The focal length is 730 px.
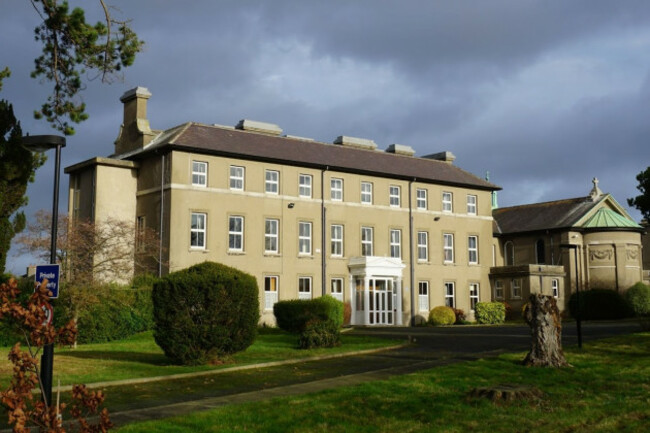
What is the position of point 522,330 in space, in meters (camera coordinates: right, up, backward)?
(9.37, -5.41, -34.72)

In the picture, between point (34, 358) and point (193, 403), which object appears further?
point (193, 403)

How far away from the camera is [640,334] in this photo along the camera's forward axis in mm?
25375

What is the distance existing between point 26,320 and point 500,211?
59.5 metres

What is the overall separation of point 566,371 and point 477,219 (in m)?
36.5

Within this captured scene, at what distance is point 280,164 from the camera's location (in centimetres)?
4378

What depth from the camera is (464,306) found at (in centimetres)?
5084

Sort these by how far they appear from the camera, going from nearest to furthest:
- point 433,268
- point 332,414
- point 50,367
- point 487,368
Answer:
point 50,367 < point 332,414 < point 487,368 < point 433,268

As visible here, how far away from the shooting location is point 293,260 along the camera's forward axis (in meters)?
43.5

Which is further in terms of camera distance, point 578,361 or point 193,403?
point 578,361

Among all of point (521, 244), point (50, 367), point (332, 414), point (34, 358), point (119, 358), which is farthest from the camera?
point (521, 244)

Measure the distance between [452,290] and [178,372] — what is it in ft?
114

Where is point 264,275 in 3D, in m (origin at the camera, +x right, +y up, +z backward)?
(-3.49, -3.40, -42.22)

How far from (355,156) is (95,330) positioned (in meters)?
23.8

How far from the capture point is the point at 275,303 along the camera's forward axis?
38.5 metres

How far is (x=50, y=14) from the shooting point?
15766mm

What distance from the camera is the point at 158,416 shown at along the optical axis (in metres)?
12.3

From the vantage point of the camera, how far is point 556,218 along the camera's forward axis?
188 ft

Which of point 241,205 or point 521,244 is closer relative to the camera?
point 241,205

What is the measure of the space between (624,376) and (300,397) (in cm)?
727

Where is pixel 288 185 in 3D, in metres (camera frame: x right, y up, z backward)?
(-2.19, 1.86, -43.97)

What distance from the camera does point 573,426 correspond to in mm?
11266

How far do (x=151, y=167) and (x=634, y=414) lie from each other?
34.0 metres
